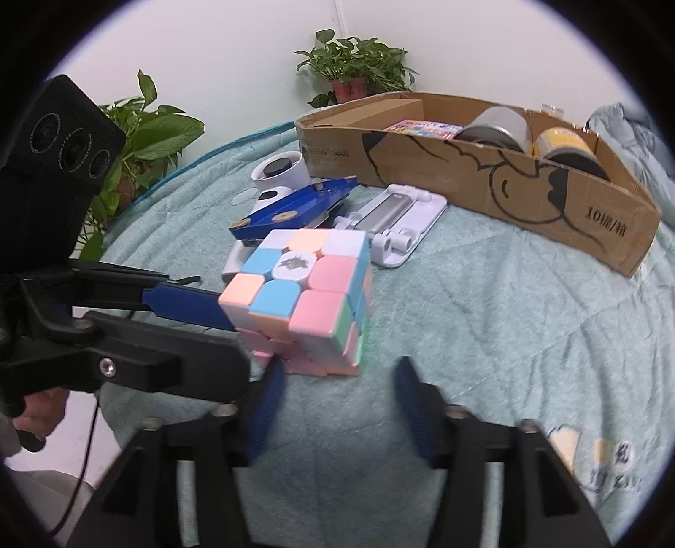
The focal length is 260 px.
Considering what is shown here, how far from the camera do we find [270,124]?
0.838m

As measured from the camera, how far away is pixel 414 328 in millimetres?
138

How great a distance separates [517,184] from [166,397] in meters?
0.306

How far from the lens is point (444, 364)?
0.119m

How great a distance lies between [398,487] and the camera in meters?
0.081

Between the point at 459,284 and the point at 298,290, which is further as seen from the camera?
the point at 459,284

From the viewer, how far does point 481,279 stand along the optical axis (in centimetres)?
15.5

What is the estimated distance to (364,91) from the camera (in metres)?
0.849

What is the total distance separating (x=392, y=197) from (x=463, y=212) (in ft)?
0.226

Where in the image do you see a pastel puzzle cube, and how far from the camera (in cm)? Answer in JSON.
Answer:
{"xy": [304, 291], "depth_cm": 11.3}

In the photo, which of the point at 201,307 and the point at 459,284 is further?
the point at 459,284

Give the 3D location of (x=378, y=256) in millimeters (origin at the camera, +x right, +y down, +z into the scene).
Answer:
(25, -20, 174)

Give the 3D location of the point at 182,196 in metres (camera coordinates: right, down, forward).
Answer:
(-0.260, -0.145, 0.345)

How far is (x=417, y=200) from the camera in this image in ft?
0.689

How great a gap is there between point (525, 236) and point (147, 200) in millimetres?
535

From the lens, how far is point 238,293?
0.113 m

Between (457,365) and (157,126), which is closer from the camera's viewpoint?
(457,365)

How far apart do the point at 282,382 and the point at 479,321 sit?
0.111 metres
